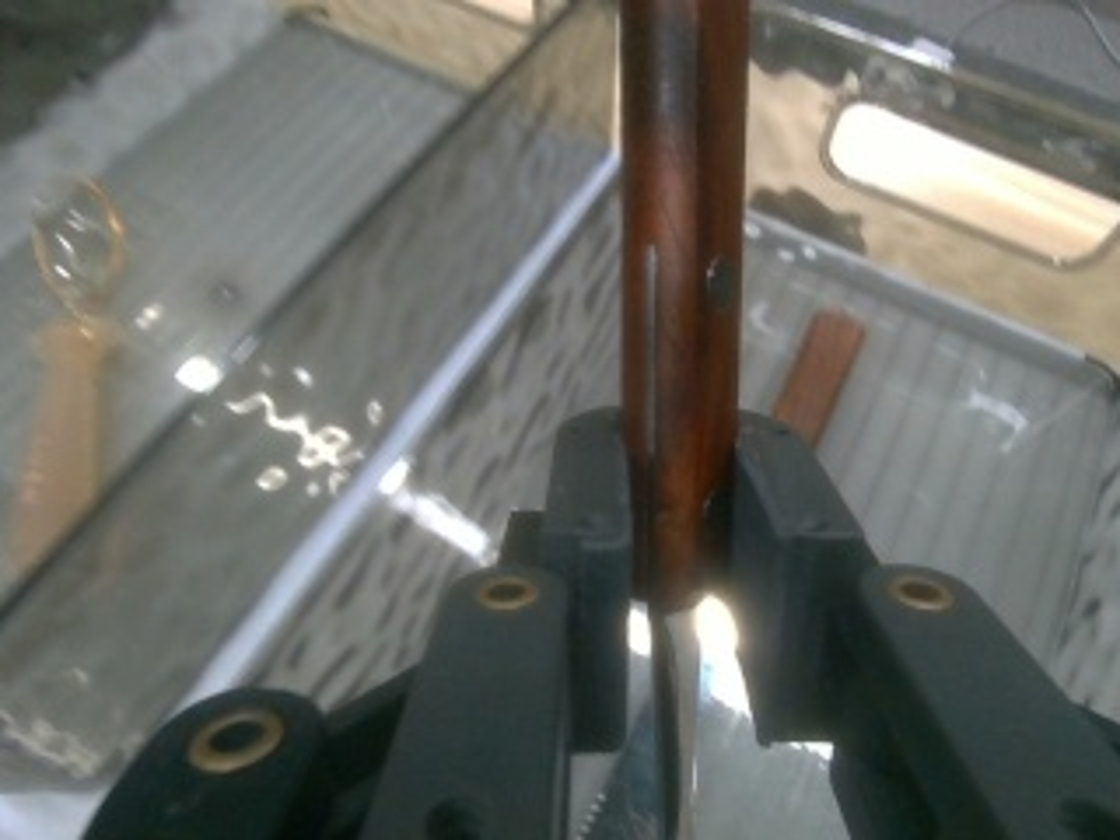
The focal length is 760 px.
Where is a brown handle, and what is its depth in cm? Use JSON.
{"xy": [57, 481], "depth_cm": 21.6}
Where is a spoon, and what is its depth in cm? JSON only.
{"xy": [78, 236], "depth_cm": 25.2}
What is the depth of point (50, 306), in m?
0.241
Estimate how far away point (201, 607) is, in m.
0.179
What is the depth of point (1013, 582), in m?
0.215
